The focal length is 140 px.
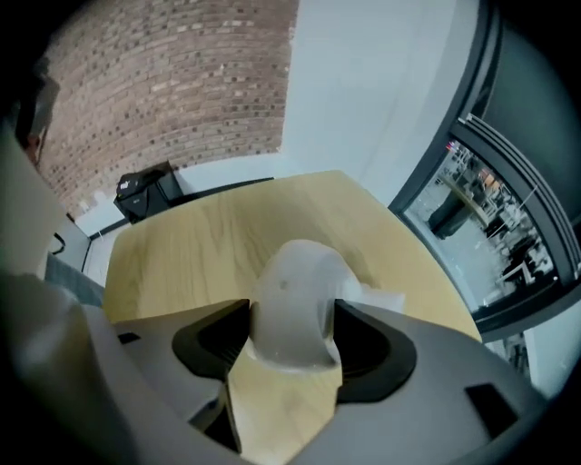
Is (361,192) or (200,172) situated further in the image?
(200,172)

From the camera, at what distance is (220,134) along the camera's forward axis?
0.98 metres

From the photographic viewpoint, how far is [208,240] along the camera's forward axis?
201mm

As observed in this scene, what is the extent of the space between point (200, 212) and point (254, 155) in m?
1.29

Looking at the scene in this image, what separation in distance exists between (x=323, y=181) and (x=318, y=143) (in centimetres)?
62.3

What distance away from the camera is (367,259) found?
207 millimetres

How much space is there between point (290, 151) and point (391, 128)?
0.94 m

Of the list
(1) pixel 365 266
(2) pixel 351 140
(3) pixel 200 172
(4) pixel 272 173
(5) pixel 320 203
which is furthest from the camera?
(4) pixel 272 173

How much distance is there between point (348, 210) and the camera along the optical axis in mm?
274

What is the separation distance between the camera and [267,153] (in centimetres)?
131.8

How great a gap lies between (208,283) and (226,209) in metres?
0.14

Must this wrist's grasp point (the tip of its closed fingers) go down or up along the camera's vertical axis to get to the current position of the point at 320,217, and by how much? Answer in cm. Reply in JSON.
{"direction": "up", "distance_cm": 8.0}

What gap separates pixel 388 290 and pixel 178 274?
0.31 m

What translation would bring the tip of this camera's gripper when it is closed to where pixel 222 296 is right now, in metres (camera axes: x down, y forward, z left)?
(0.030, 0.048, 0.081)

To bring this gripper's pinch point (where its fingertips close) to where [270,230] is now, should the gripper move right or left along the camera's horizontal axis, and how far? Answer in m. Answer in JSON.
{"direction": "left", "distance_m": 0.027}

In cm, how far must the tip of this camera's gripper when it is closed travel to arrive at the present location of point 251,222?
15.7

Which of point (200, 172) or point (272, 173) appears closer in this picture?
point (200, 172)

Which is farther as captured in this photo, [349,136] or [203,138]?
[203,138]

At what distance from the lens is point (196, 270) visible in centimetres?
17.0

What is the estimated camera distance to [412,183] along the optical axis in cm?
56.5

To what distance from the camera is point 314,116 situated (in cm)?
71.1

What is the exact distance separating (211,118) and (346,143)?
42.63 inches

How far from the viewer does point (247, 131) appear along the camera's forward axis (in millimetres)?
1056

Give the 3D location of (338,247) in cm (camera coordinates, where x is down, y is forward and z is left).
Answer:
(2.6, 21.7, -7.6)

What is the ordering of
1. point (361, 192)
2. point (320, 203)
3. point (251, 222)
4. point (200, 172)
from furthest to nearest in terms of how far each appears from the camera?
point (200, 172)
point (361, 192)
point (320, 203)
point (251, 222)

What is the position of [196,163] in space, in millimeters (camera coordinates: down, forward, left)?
(-649, 1061, 898)

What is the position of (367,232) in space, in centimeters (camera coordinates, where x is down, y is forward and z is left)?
(0.0, 24.2, -14.4)
